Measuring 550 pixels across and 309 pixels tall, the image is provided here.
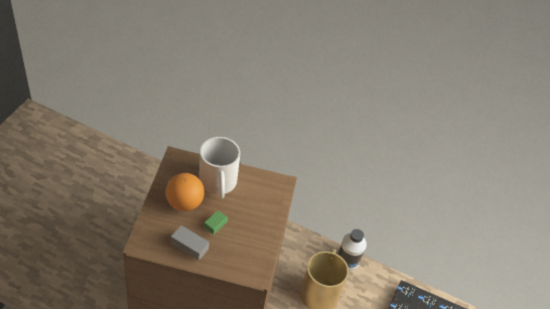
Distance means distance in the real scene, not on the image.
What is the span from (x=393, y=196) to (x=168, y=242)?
63.99 inches

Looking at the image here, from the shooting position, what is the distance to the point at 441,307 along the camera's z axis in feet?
5.324

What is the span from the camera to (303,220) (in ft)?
8.697

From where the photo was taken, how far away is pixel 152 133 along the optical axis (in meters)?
2.844

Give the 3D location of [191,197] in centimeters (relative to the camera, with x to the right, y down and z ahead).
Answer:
(-15.1, 7.8, 129.2)

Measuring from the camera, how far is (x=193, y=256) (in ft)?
4.154

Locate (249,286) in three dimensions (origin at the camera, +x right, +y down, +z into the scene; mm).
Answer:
(-45, 231, 1245)

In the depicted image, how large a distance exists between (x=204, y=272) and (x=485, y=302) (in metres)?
1.553

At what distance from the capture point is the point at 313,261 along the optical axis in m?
1.595

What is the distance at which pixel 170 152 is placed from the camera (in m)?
1.422

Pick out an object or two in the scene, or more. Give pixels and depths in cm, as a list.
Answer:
- mug [219, 156]: 139.2 cm

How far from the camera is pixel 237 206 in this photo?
4.444 ft

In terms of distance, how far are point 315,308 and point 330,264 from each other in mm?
105

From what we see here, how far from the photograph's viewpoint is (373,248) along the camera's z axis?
2.608 metres
